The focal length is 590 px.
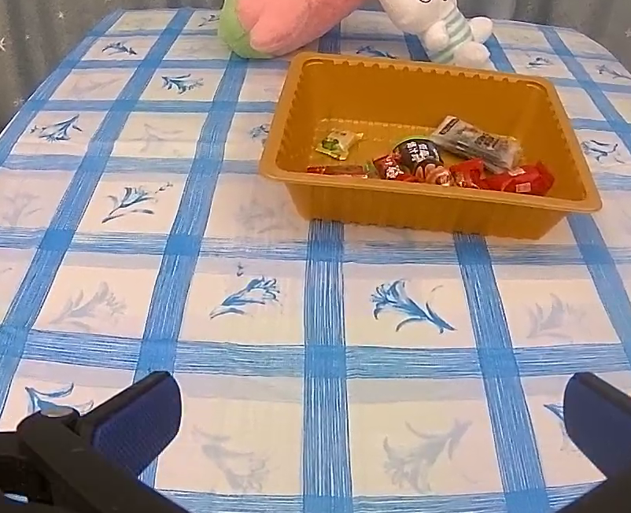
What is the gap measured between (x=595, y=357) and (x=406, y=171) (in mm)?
240

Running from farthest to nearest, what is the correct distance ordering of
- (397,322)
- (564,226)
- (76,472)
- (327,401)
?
1. (564,226)
2. (397,322)
3. (327,401)
4. (76,472)

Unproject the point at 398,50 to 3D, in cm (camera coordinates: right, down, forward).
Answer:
(10.8, -27.5, 74.8)

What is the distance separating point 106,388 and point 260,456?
4.49 inches

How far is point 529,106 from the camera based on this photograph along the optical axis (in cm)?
56.2

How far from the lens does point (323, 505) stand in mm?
315

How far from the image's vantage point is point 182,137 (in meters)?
0.58

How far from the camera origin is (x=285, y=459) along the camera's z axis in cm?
33.7

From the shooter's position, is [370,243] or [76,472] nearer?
[76,472]

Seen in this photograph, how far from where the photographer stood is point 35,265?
44.4cm

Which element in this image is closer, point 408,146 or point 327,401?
point 327,401

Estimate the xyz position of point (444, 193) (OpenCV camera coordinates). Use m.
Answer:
(0.095, -0.046, 0.427)

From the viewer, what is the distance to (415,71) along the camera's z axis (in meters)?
0.56

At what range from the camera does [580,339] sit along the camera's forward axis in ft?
1.32

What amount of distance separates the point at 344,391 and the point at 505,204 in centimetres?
19.4

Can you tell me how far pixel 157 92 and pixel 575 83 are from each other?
0.54 meters

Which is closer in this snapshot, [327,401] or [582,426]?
[582,426]

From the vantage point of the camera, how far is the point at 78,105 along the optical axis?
0.62 meters

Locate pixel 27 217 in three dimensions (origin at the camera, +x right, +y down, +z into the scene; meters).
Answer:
(-0.261, -0.033, 0.486)

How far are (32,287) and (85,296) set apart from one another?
0.05 metres

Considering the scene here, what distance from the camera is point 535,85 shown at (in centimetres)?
55.3

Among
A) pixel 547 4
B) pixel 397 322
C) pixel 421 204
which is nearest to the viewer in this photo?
pixel 397 322

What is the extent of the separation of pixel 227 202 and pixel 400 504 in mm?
298
